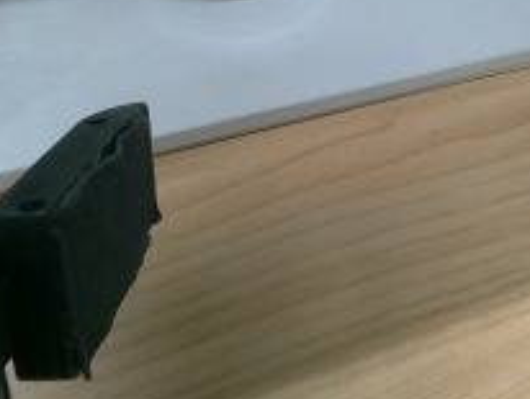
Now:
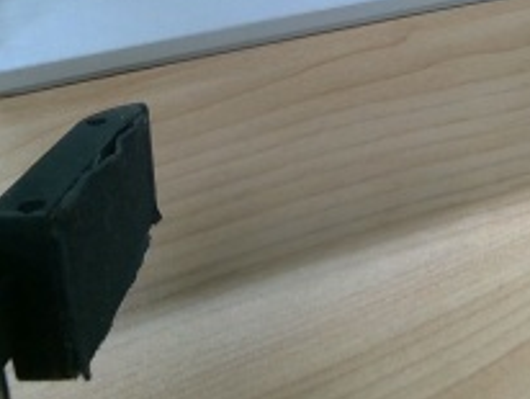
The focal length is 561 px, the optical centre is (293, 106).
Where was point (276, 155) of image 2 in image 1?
[262, 258]
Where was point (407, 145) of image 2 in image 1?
[395, 243]
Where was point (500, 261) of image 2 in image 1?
[489, 371]
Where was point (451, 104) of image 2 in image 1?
[438, 195]
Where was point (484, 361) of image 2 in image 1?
out of view
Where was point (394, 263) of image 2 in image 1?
[383, 378]
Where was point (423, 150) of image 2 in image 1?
[410, 248]
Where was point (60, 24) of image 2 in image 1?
[39, 122]
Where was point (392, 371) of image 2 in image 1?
out of view
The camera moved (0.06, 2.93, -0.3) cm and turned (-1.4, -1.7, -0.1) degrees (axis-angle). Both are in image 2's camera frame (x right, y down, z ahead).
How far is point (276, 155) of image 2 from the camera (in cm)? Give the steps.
In image 1: (262, 258)
Lens distortion: small
With the camera's turn undone = (262, 258) rotated by (1.4, 1.7, 0.1) degrees = (279, 243)
Disparity in y = 243 − 155 = 88 px
Pixels from centre = 243 − 106 = 137 px
Depth = (focal length × move down − pixels from centre × move ahead) / disparity = (561 × 2.93 − 137 × (-0.3)) / 88 = (1643.73 − (-41.1)) / 88 = 1684.83 / 88 = 19.1 cm
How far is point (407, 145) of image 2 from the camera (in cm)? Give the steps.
In image 1: (395, 243)
Lens distortion: small
With the camera's turn undone = (395, 243) rotated by (1.4, 1.7, 0.1) degrees = (411, 230)
Disparity in y = 230 − 145 = 85 px
Pixels from centre = 230 − 106 = 124 px
Depth = (focal length × move down − pixels from centre × move ahead) / disparity = (561 × 2.93 − 124 × (-0.3)) / 85 = (1643.73 − (-37.2)) / 85 = 1680.93 / 85 = 19.8 cm
